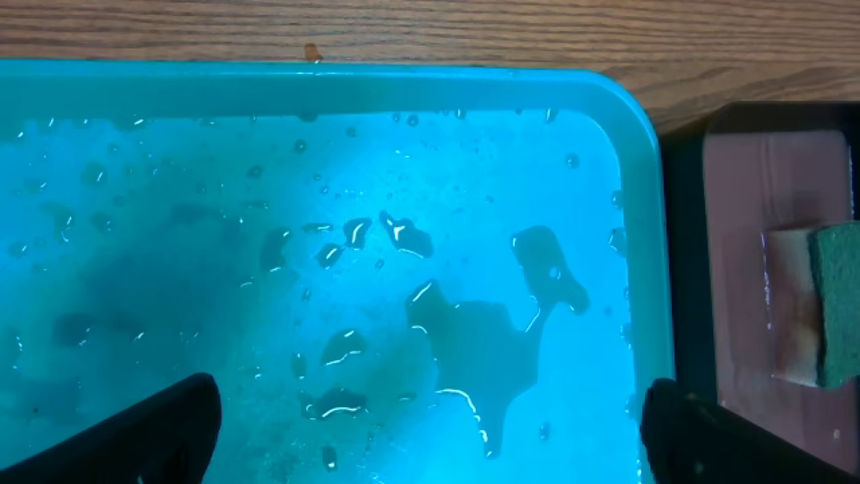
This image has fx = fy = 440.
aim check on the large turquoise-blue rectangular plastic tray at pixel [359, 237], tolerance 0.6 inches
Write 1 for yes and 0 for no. 0
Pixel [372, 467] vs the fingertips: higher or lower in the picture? lower
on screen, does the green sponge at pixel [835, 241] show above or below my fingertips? above
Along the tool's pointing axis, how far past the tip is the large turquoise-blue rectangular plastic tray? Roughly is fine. 4 inches
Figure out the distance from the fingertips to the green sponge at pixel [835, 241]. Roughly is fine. 11 inches
